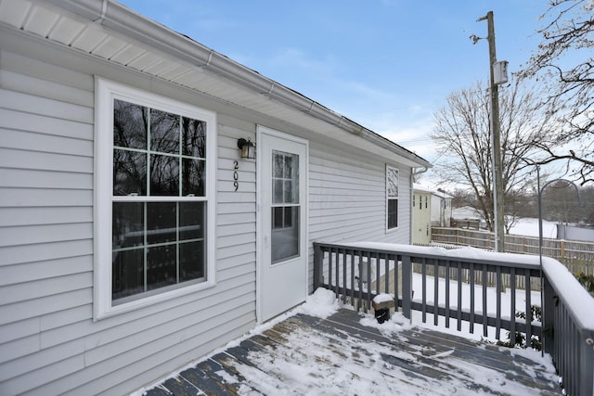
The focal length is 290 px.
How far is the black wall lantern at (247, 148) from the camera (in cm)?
308.2
